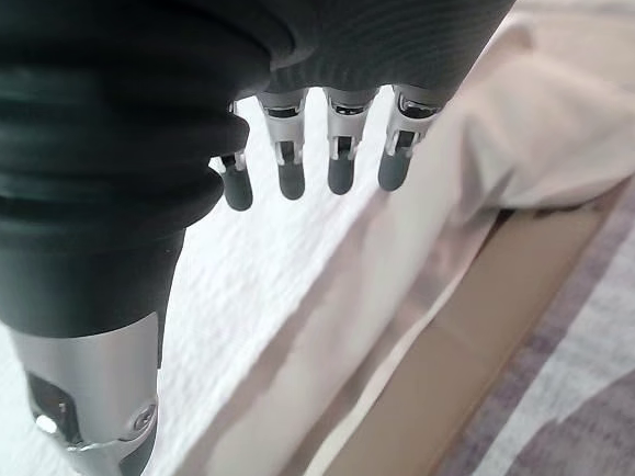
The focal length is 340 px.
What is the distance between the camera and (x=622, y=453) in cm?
32.3

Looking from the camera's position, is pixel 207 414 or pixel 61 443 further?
pixel 207 414

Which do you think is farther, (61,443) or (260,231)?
(260,231)

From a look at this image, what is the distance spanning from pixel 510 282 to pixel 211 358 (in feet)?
0.892

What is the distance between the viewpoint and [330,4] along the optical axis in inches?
2.65

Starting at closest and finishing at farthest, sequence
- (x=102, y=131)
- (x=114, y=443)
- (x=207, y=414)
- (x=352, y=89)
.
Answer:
(x=102, y=131)
(x=114, y=443)
(x=352, y=89)
(x=207, y=414)

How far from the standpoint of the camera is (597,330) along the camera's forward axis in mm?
366

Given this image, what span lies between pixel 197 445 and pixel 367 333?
5.99 inches

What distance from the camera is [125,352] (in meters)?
0.063

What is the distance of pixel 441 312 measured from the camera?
0.325 metres

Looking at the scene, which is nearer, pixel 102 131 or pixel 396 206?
pixel 102 131

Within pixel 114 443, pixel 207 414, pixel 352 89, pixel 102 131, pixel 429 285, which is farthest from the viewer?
pixel 429 285

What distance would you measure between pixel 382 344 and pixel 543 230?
18.9 centimetres

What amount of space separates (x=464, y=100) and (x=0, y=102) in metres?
0.295

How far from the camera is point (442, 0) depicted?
0.071m

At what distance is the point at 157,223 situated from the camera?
0.186ft

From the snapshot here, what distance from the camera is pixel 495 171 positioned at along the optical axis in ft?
0.975

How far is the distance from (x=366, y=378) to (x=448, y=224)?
5.98 inches

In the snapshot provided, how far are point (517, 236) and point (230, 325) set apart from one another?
27.8 cm

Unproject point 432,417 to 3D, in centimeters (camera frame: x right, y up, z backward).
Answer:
(9.9, -15.5, -29.6)

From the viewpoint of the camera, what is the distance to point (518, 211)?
34.8 centimetres

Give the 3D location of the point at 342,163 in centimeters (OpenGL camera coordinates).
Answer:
(1.2, 3.4, -16.4)

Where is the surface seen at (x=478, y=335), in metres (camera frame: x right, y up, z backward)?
(0.145, -0.088, -0.314)
